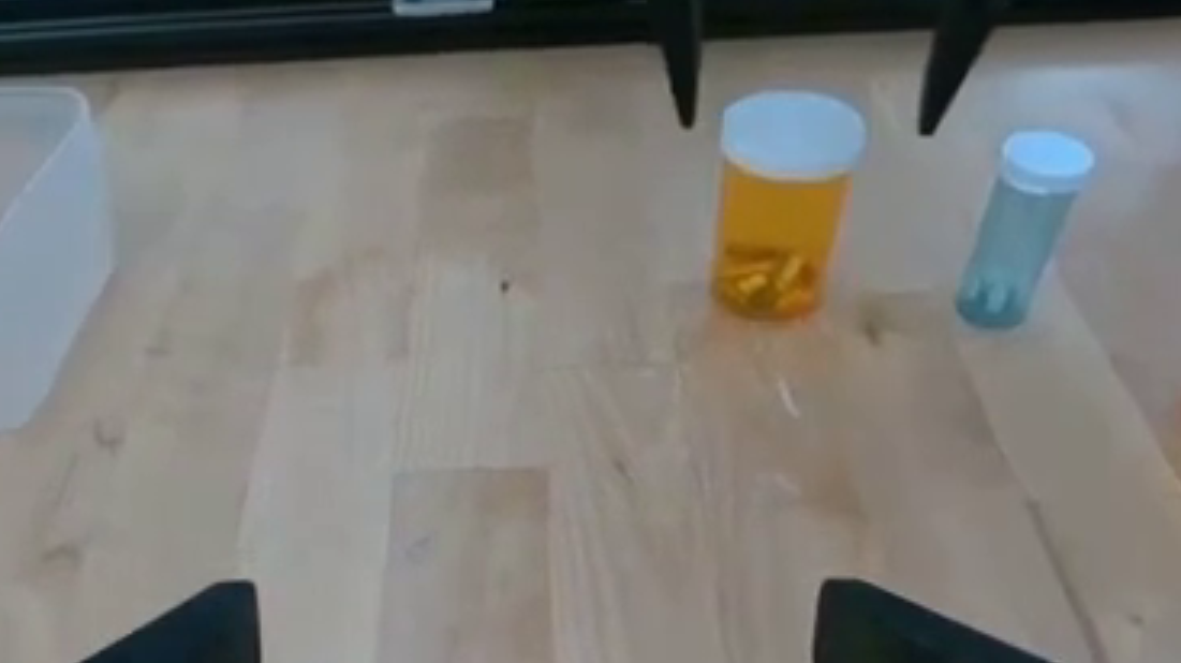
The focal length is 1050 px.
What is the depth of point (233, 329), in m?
0.38
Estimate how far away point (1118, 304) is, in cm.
35.8
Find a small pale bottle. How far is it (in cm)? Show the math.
Position in the image: (1018, 226)
Edges: (974, 322), (1058, 133)
Span in the image = sqrt((1058 - 974)**2 + (322 - 133)**2) = 207 px
Actual span ~ 6.5 cm
Depth = focal length * actual span / span in the image = 1050 * 6.5 / 207 = 33.0 cm
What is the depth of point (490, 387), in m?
0.35
